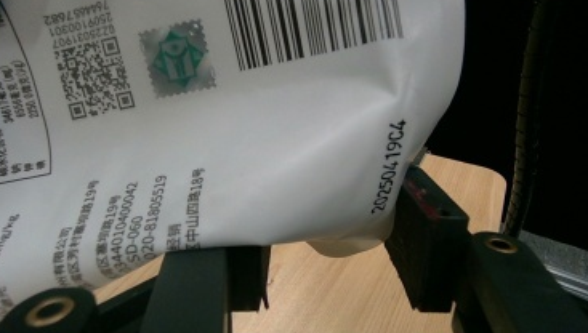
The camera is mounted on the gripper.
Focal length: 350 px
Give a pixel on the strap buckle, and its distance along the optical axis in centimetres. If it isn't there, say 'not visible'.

not visible

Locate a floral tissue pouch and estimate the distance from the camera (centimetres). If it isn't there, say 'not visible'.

not visible

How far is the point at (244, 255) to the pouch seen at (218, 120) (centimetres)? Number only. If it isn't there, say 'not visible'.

2.8

